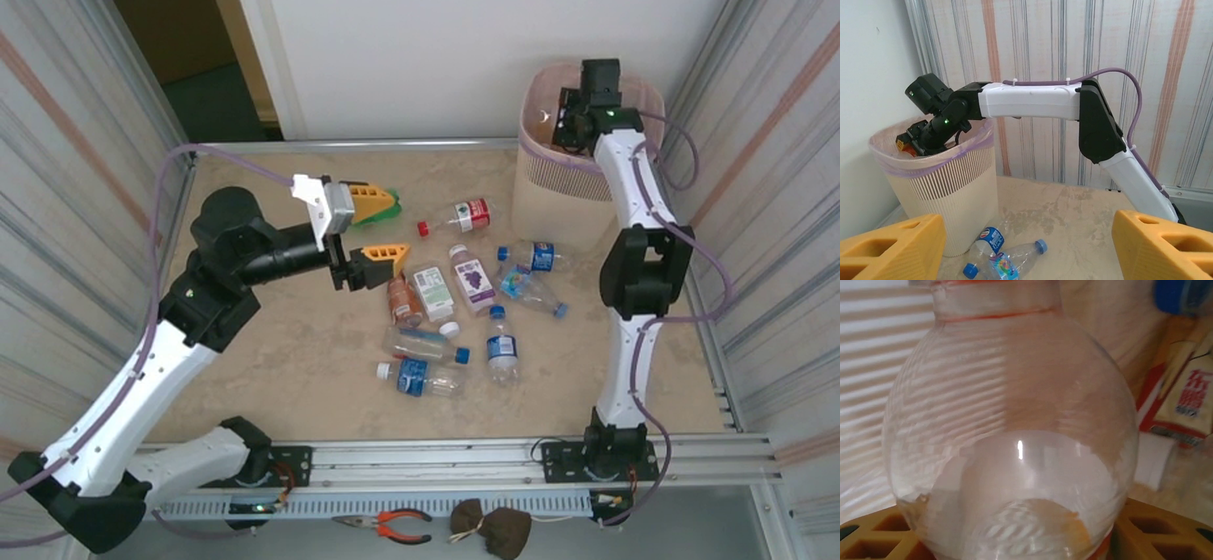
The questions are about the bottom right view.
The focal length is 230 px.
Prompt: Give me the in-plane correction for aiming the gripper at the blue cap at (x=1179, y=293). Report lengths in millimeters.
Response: Shift 79 millimetres to the right and 77 millimetres up.

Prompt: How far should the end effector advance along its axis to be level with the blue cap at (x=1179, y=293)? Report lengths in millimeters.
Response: About 69 millimetres, forward only.

